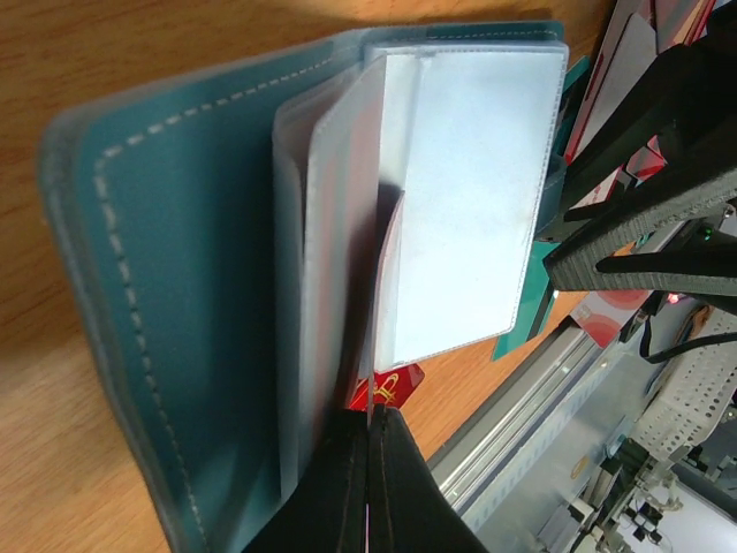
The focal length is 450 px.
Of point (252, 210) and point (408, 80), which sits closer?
point (252, 210)

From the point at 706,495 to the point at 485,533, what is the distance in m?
3.306

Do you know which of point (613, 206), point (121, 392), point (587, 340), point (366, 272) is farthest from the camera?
point (587, 340)

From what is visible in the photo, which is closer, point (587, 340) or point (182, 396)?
point (182, 396)

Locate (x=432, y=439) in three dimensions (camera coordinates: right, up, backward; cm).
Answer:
(3.4, -8.4, -22.8)

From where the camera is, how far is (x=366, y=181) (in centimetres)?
9.6

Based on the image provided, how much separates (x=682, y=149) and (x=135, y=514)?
20.8cm

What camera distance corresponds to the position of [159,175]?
6.1 centimetres

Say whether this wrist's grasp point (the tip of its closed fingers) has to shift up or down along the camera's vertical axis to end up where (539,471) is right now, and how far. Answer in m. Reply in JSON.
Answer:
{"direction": "down", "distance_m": 0.154}

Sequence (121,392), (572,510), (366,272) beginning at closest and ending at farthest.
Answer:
(121,392), (366,272), (572,510)

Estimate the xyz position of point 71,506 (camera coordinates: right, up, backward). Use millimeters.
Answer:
(-67, -53, -102)

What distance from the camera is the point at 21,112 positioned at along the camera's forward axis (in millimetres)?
66

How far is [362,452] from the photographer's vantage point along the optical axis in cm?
7.5

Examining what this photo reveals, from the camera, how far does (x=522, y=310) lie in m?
0.228

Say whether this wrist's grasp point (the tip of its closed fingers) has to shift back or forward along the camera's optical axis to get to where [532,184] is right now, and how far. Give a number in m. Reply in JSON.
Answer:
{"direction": "forward", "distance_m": 0.035}

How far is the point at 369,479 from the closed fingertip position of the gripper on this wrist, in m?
0.027

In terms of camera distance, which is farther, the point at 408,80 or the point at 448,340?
the point at 448,340

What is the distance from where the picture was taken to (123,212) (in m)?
0.058

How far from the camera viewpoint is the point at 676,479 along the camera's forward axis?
2700 mm

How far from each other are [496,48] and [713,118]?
9.9 centimetres

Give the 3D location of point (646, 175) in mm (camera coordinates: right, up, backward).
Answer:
(159, 55, -253)

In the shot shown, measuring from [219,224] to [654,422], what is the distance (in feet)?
2.984

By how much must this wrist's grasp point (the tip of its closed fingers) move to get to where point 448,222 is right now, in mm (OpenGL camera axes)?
(22, 47, -27)

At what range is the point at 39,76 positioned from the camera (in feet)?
0.214

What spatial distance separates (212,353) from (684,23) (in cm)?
24.6

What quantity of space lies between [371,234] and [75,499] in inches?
3.57

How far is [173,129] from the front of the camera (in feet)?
0.203
